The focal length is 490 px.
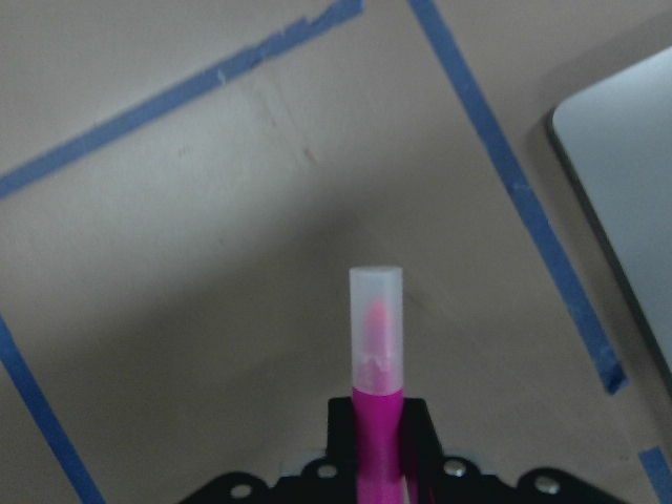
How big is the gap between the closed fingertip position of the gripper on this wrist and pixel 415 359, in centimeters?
6.4

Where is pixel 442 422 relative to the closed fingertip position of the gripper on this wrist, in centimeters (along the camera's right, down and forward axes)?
(3.5, 1.9, 6.0)

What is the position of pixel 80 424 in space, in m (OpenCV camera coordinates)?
(-0.122, 0.080, 0.229)

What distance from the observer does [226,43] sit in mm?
213

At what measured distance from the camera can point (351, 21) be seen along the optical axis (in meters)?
0.210

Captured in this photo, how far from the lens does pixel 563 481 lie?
104 mm

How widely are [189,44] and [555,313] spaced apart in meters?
0.200

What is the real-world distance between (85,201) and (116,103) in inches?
1.81

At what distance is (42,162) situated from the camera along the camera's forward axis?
0.220 meters

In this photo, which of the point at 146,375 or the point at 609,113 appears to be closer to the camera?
the point at 609,113

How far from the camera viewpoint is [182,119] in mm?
216

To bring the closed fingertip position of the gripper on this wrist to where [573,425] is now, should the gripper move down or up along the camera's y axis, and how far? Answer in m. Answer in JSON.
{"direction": "down", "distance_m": 0.020}

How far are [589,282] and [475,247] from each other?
5.2 cm

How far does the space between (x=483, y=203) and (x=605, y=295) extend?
0.220ft

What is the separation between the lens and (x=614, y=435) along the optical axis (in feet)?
0.714

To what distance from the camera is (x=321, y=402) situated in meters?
0.222

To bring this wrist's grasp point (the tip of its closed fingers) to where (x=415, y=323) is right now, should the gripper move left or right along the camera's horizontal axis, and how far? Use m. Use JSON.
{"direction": "right", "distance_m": 0.022}

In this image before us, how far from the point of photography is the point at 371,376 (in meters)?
0.144

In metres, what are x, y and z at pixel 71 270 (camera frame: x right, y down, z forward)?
(-0.122, 0.008, 0.223)

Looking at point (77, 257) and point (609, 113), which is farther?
point (77, 257)

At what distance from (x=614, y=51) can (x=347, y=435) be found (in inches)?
7.55

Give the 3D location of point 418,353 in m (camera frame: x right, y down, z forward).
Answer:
(0.036, 0.045, 0.219)

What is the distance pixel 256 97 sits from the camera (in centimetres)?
21.4

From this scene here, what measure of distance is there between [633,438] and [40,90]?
0.309 metres
